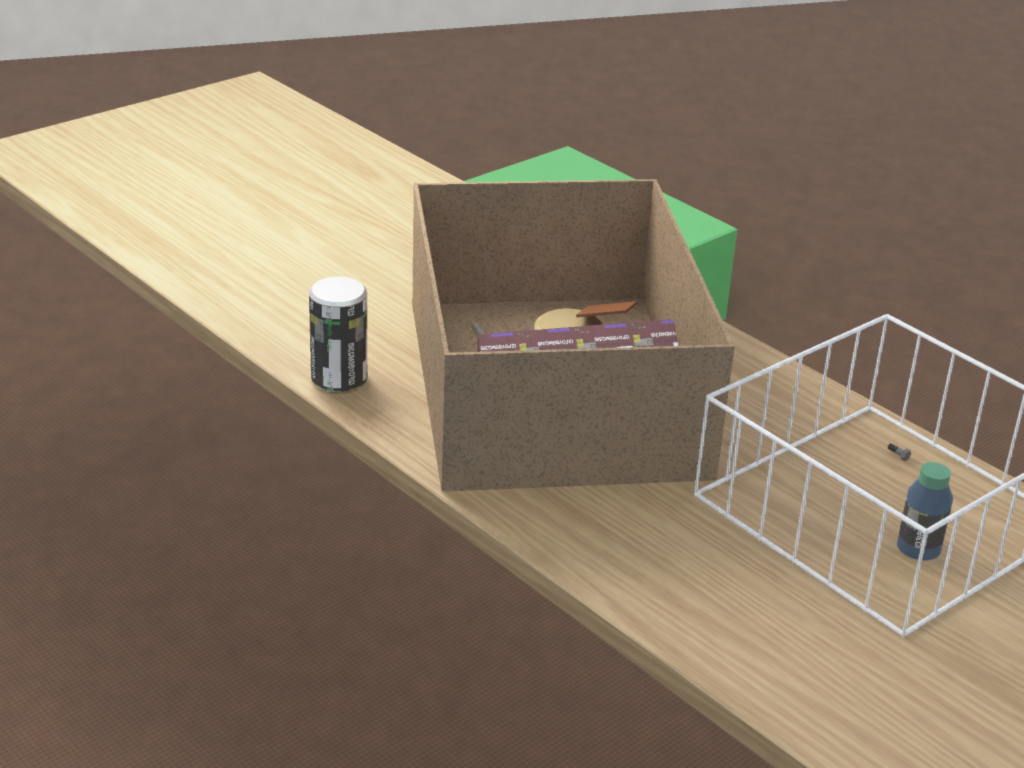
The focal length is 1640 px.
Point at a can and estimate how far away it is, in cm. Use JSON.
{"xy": [338, 334], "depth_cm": 185.0}
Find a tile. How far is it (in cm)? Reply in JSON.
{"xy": [606, 309], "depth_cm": 197.6}
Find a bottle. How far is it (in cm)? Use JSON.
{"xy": [926, 511], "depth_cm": 164.8}
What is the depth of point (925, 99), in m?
4.885
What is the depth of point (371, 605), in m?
2.825
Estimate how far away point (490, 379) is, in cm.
167.6
